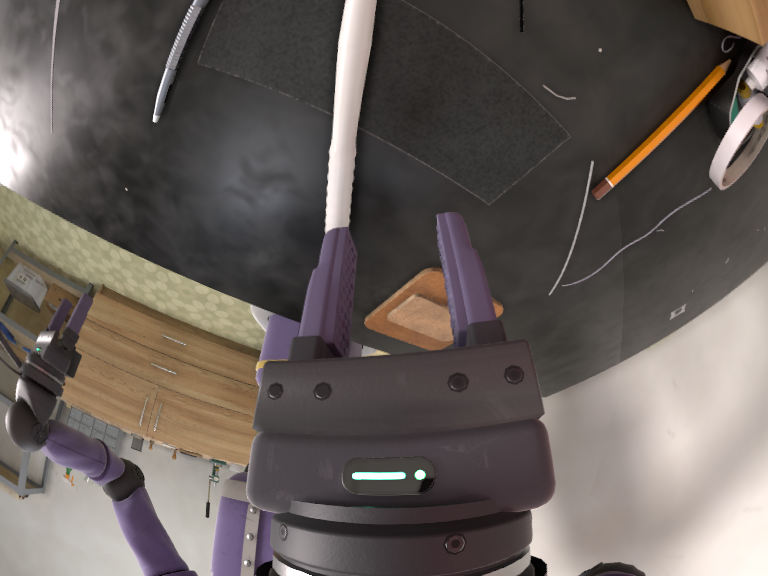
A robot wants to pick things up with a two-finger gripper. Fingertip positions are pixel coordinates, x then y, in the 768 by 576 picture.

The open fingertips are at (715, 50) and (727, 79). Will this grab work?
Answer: No

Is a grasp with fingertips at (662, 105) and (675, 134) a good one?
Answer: Yes

